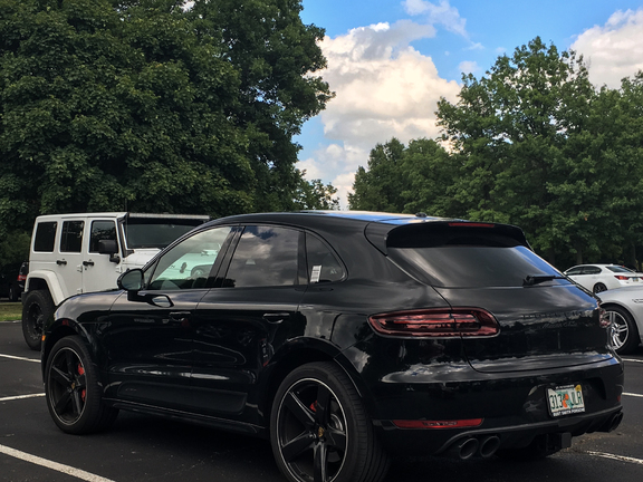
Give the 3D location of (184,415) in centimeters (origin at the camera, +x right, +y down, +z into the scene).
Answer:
(-92, 118, 516)

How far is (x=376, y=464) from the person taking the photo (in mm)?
4046

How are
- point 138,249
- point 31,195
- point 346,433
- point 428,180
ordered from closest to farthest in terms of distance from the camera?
1. point 346,433
2. point 138,249
3. point 31,195
4. point 428,180

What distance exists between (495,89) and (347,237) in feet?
136

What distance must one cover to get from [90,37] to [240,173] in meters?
6.71

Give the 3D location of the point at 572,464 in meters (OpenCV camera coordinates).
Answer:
(1.65, 1.47, 5.05)

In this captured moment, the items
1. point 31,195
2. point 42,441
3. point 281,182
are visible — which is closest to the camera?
point 42,441

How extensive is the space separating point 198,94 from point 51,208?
23.4 ft

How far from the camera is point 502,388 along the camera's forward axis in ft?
13.0

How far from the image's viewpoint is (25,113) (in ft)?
73.1

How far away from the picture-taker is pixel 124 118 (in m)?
23.7

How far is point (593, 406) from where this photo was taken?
170 inches

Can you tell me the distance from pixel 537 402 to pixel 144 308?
9.45ft

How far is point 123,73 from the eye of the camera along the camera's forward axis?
24555 millimetres

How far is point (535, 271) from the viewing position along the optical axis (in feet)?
15.1

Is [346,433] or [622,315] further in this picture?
[622,315]

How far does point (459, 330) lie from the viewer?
3983mm

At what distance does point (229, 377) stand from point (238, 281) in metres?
0.63

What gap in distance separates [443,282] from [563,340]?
0.77 m

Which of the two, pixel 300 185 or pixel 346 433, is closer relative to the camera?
pixel 346 433

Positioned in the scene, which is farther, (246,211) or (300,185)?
(300,185)

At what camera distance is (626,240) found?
139ft

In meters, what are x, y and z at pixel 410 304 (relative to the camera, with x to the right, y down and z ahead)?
(0.47, 0.33, 4.04)
